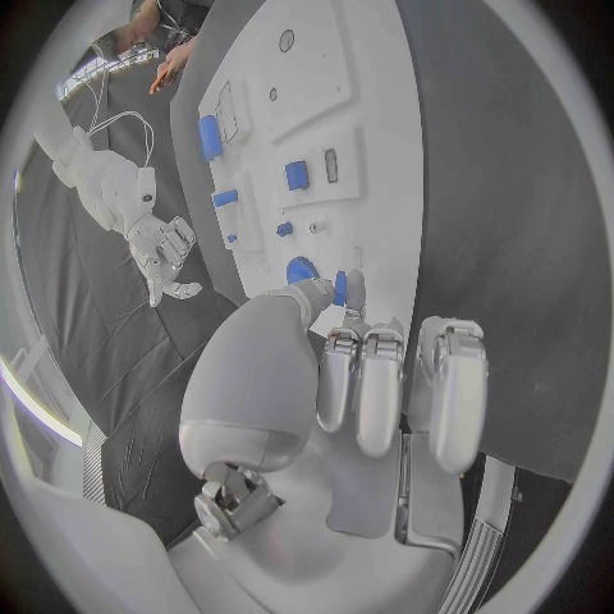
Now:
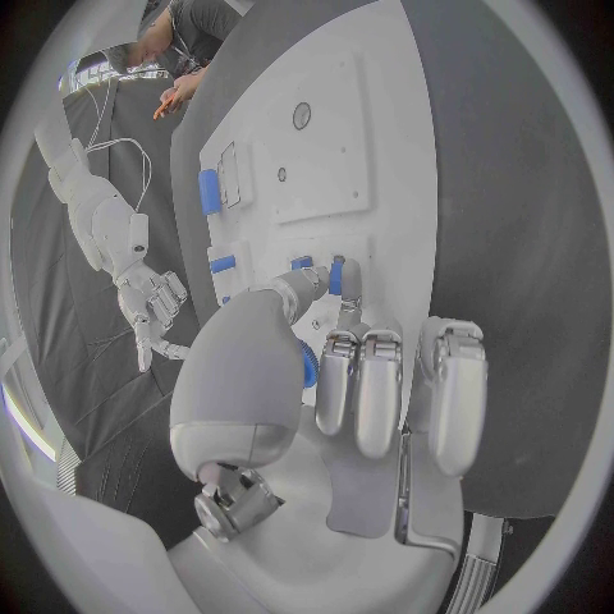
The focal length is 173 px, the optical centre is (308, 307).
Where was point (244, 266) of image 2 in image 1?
[246, 196]
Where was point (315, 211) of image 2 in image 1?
[304, 117]
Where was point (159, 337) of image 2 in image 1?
[170, 279]
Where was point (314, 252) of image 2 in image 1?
[306, 155]
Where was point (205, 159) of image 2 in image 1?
[203, 108]
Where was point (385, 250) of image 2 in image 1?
[374, 137]
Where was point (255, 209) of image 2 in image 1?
[252, 136]
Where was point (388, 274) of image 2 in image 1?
[379, 160]
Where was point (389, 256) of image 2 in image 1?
[378, 142]
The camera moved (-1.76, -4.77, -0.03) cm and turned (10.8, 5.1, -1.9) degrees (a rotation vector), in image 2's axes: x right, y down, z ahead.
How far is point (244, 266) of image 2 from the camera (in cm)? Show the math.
Match in image 1: (246, 196)
Lens distortion: too large to triangulate
Depth by eye ≈ 24.4 cm
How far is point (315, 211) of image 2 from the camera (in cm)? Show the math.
Match in image 1: (304, 117)
Lens distortion: too large to triangulate
Depth by eye ≈ 15.0 cm
